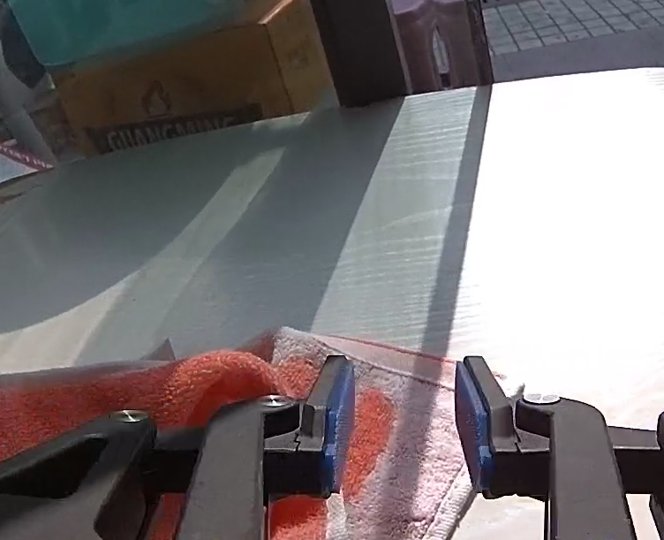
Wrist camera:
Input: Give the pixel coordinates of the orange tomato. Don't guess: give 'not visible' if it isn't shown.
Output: not visible
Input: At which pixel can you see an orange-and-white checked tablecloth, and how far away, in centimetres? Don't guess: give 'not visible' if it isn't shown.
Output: not visible
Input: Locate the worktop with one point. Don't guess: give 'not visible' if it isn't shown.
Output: 626,219
